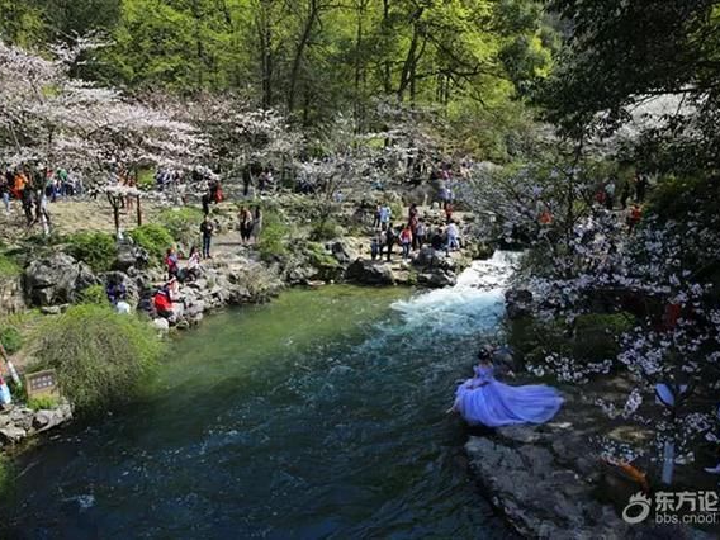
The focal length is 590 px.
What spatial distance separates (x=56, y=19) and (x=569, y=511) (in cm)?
3408

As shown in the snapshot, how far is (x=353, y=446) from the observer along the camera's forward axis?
370 inches

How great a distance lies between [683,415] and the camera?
821 cm

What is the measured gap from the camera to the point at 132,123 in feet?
57.7

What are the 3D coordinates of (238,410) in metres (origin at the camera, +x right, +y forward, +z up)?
(-2.18, 10.48, -2.52)

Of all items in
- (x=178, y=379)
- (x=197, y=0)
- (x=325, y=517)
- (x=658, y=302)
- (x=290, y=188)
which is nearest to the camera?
(x=325, y=517)

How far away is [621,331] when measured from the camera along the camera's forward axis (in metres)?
10.4

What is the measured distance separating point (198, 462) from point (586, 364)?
6.65 metres

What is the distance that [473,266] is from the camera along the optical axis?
20125 mm

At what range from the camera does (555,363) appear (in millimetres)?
8819

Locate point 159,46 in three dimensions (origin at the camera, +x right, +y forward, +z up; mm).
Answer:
(-9633, 27903, 10720)

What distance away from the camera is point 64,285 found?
531 inches

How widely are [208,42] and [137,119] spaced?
1117cm

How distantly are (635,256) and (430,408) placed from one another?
4589 mm

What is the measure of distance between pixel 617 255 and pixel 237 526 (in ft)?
26.5

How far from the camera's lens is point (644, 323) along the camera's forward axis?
9706 mm

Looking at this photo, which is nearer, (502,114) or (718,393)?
(718,393)

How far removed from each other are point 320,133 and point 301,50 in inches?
138

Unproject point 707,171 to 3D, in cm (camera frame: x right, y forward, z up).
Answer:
(538, 913, 152)

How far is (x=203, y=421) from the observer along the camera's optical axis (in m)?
10.1

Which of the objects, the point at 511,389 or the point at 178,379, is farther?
the point at 178,379

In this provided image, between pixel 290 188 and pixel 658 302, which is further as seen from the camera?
pixel 290 188

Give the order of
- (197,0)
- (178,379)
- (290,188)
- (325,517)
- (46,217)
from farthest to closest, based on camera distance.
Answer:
(197,0) → (290,188) → (46,217) → (178,379) → (325,517)
